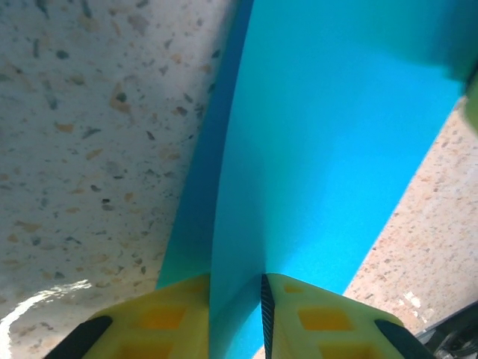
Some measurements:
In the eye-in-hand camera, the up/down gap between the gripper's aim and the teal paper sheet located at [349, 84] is 0.060m up.
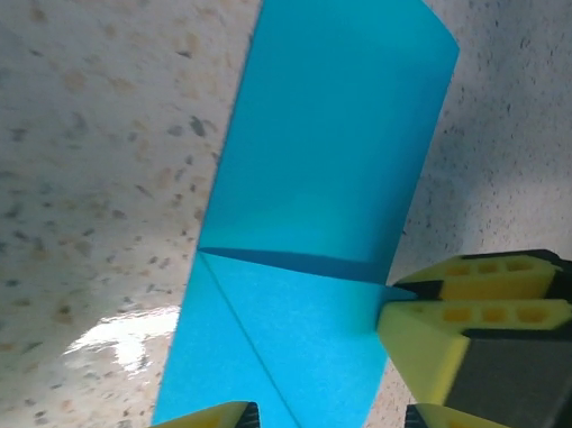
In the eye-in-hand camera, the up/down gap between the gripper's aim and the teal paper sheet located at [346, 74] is 0.063m up.
